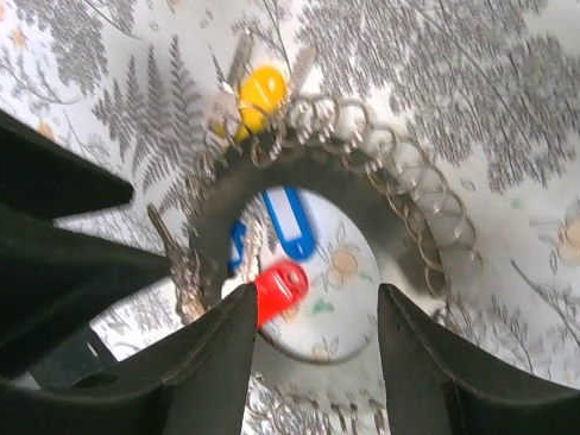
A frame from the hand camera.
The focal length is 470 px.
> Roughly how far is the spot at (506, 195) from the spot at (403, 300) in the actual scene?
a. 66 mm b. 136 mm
a. 66 mm
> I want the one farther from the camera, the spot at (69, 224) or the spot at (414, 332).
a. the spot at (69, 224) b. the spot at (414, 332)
a. the spot at (69, 224)
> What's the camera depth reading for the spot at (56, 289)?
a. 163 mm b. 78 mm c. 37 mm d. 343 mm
a. 163 mm
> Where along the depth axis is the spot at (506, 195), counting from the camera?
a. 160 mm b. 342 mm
a. 160 mm
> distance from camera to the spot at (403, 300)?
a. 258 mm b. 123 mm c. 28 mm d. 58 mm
b. 123 mm
